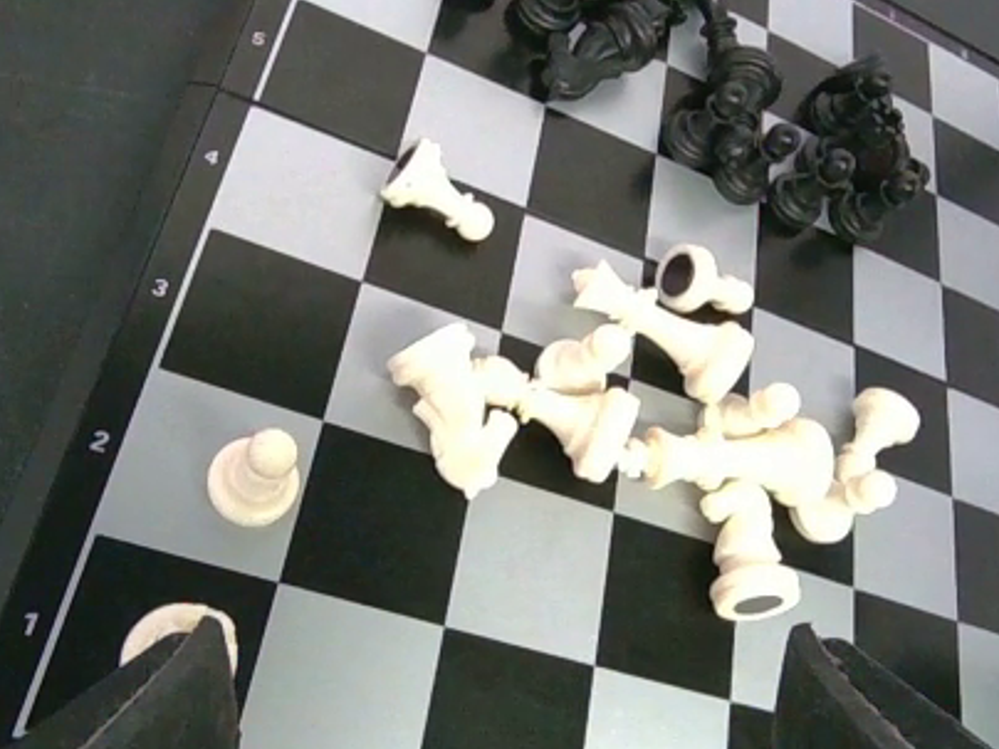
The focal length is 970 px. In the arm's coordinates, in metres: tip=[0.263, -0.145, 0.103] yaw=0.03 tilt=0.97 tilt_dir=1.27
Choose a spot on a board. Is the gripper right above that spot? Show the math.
Board: at (508, 720)
Where the gripper would land: (306, 742)
Offset right in the image ≈ 0.037 m
Offset up in the image ≈ 0.005 m
Image right, in the arm's axes = (cos(yaw), sin(yaw)) = (cos(0.03), sin(0.03)) = (1.000, 0.030)
Image up, in the arm's axes = (-sin(yaw), cos(yaw)) = (-0.030, 1.000)
Move = offset right × image right + offset up × image up = 0.037 × (1.000, 0.030) + 0.005 × (-0.030, 1.000) = (0.037, 0.006) m
Goal = tip + move = (0.263, -0.145) + (0.037, 0.006) = (0.300, -0.139) m
Distance to move = √(0.037² + 0.006²) = 0.037 m
Lined up (within 0.02 m)? 0.037 ≥ 0.02, so no
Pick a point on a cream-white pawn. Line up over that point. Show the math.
Cream-white pawn: at (255, 483)
Where the gripper would land: (306, 742)
Offset right in the image ≈ -0.015 m
Offset up in the image ≈ 0.040 m
Image right, in the arm's axes = (cos(yaw), sin(yaw)) = (cos(0.03), sin(0.03)) = (1.000, 0.030)
Image up, in the arm's axes = (-sin(yaw), cos(yaw)) = (-0.030, 1.000)
Move = offset right × image right + offset up × image up = -0.015 × (1.000, 0.030) + 0.040 × (-0.030, 1.000) = (-0.016, 0.040) m
Goal = tip + move = (0.263, -0.145) + (-0.016, 0.040) = (0.247, -0.105) m
Distance to move = √((-0.016)² + 0.040²) = 0.043 m
Lined up before the move (within 0.02 m)? 0.043 ≥ 0.02, so no
